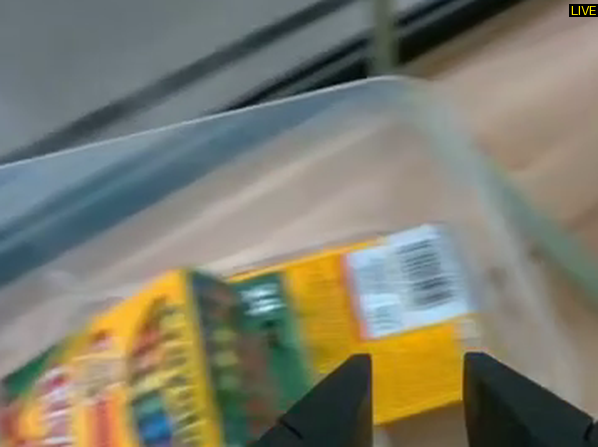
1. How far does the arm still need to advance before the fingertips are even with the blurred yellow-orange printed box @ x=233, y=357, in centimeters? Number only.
6.1
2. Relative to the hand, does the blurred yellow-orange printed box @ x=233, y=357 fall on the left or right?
left
